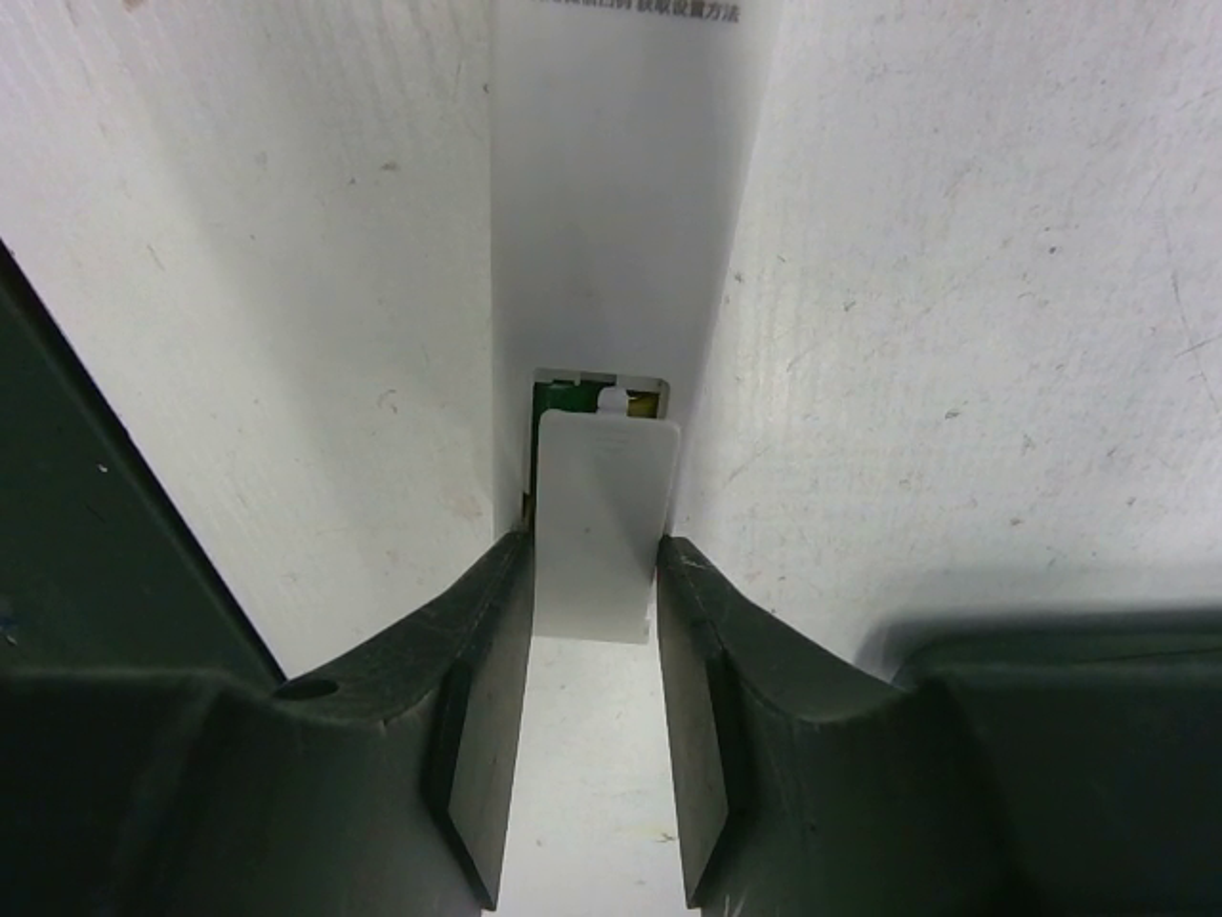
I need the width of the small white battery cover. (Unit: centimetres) 2.4 cm
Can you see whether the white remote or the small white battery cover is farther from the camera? the small white battery cover
